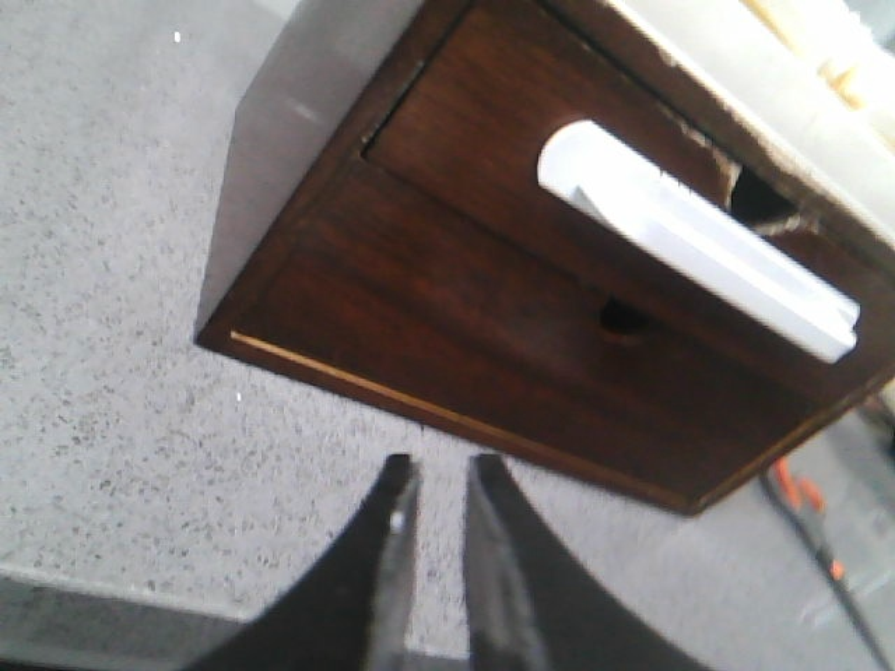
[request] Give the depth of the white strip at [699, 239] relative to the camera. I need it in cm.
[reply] Approximately 29.2 centimeters.
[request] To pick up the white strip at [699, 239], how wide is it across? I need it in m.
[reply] Approximately 0.031 meters.
